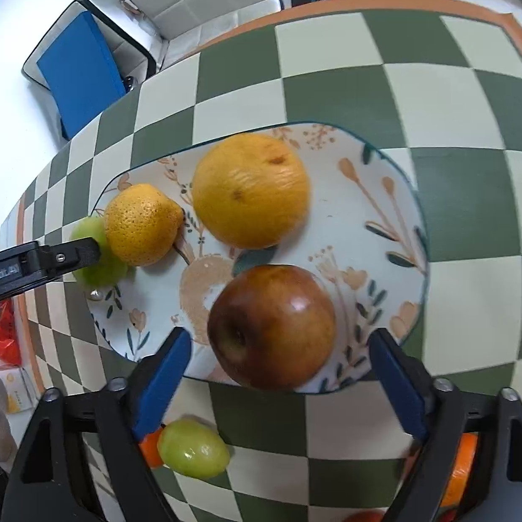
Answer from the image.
If the brownish-red fruit at pixel (272,319) were picked up and set down at the oval plate at pixel (361,239), it would have traveled across the image to the right.
In image terms, the vertical direction the brownish-red fruit at pixel (272,319) must move to reach the oval plate at pixel (361,239) is up.
